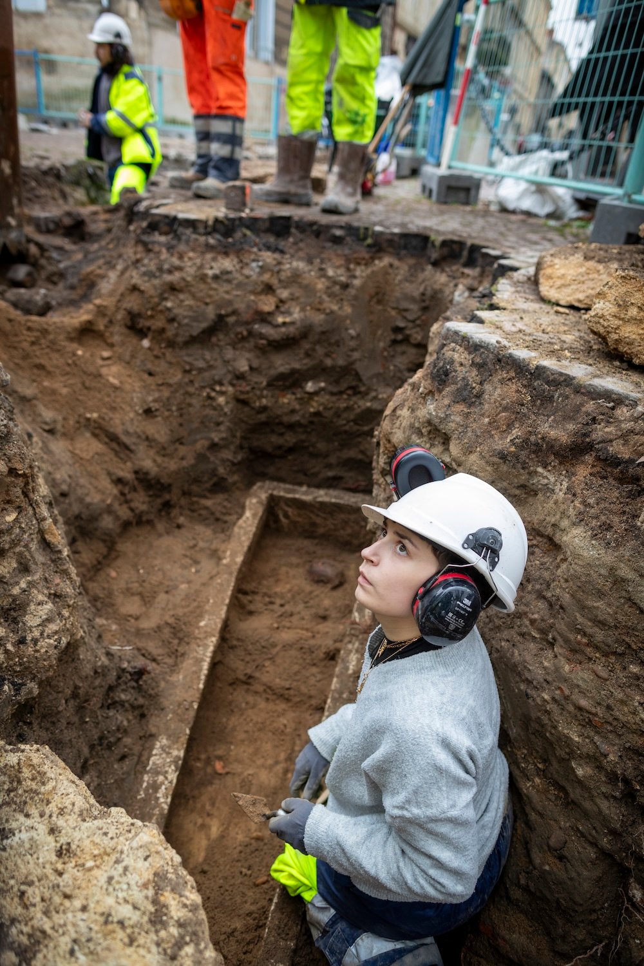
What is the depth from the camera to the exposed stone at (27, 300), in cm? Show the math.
Opposite edges: (4, 300), (51, 300)
Physical size across the line of sight ≈ 36.2 cm
Size in the image = 51 - 4 = 47 px
Focal length ≈ 610 px
Distance from the camera = focal length × physical size / size in the image = 610 × 36.2 / 47 = 469.8 cm
